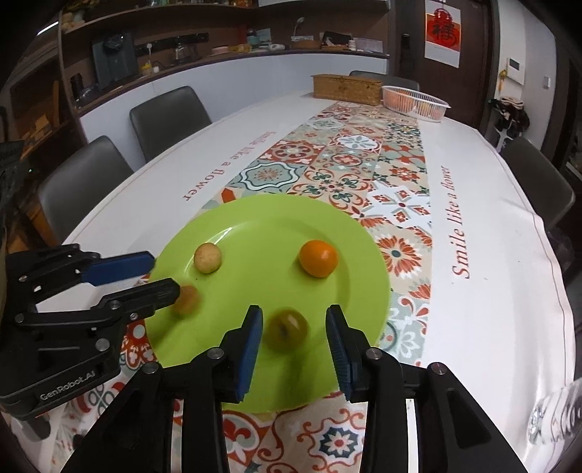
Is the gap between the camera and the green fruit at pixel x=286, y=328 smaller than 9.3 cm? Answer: No
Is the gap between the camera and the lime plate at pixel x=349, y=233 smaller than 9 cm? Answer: No
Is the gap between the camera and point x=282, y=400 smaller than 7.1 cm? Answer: No
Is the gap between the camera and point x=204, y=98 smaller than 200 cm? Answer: Yes
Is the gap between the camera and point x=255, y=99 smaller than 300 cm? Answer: Yes
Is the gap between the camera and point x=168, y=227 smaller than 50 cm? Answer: Yes
